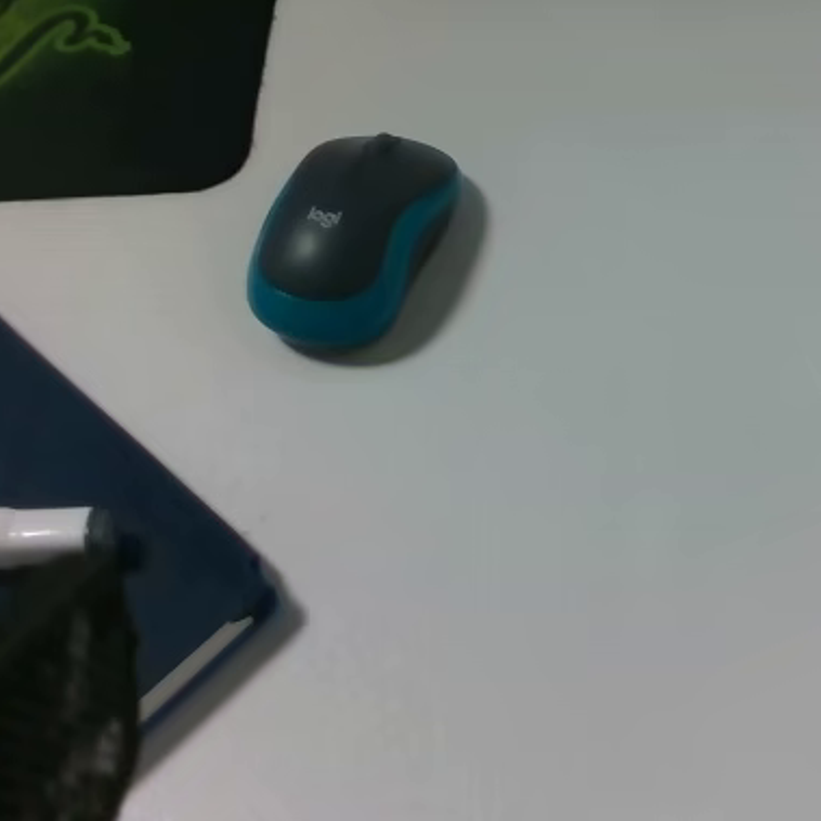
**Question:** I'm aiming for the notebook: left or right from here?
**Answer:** left

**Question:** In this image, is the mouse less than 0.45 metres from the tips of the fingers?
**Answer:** yes

